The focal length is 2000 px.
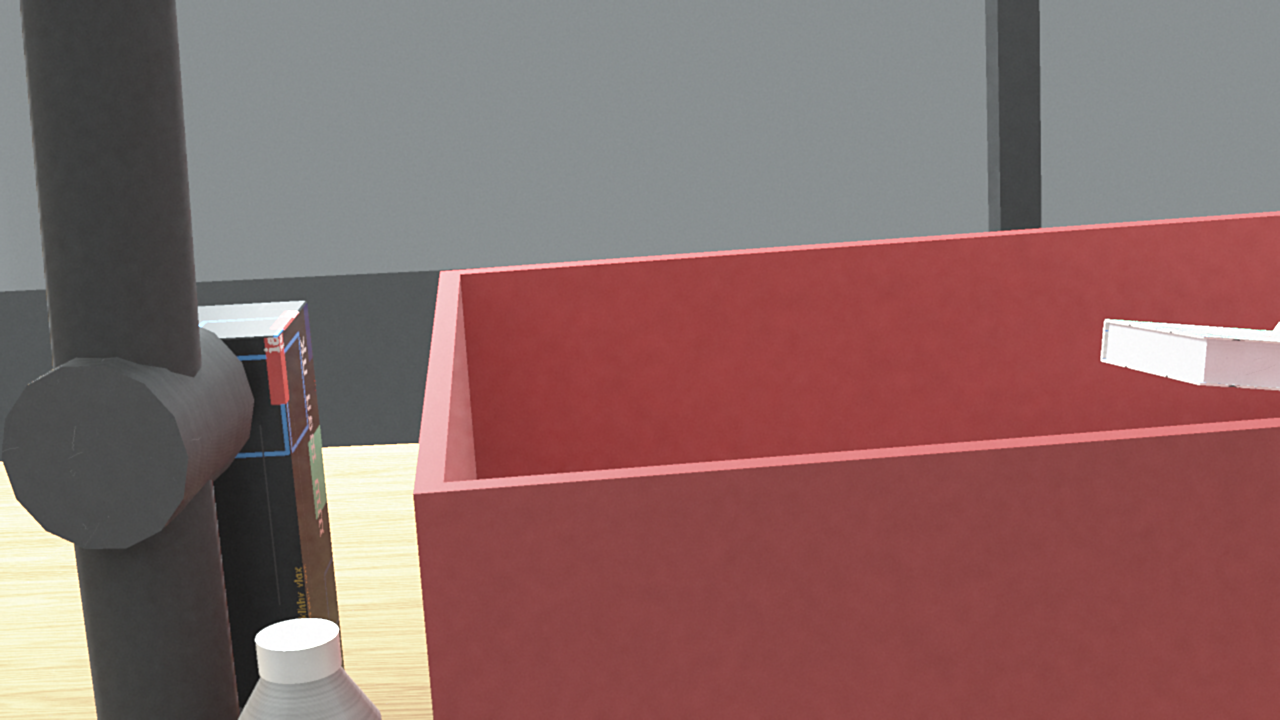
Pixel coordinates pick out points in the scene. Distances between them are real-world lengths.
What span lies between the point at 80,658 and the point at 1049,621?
0.533 m

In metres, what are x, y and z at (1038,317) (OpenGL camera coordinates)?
(0.223, 0.024, -1.121)

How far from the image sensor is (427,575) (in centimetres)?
72.2

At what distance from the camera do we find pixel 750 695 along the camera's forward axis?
0.742 m

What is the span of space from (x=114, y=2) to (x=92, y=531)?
0.202m

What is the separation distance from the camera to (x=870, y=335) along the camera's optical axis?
1.116m

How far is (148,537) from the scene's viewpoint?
785mm

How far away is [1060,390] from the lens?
113.2 cm

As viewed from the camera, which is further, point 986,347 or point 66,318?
point 986,347

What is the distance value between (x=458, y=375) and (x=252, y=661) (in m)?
0.167

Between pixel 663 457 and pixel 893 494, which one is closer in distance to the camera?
pixel 893 494

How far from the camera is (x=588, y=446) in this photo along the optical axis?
3.676ft

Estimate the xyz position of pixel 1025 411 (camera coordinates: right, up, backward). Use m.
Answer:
(0.219, -0.029, -1.134)

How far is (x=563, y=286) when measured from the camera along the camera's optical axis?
1.097m

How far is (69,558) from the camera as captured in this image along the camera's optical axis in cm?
119.0

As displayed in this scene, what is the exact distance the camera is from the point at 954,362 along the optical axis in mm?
1124

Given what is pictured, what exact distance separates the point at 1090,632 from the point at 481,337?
17.79 inches

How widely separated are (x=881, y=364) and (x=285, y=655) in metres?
0.493

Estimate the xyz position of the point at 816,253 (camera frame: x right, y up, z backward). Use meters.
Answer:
(0.097, 0.059, -1.103)

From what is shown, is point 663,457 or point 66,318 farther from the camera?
point 663,457

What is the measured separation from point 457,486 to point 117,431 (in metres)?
0.140
